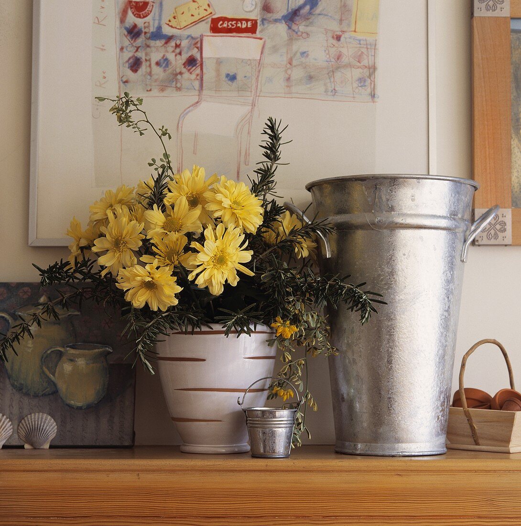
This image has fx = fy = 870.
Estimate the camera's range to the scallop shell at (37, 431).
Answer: 124.4 cm
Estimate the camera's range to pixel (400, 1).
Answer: 138.2 cm
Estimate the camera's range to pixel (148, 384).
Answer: 132.7 cm
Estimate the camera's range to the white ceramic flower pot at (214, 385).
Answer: 115.3 cm
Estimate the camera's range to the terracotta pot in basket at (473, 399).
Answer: 126.2 cm
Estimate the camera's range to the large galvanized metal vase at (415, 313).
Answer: 116.8 cm
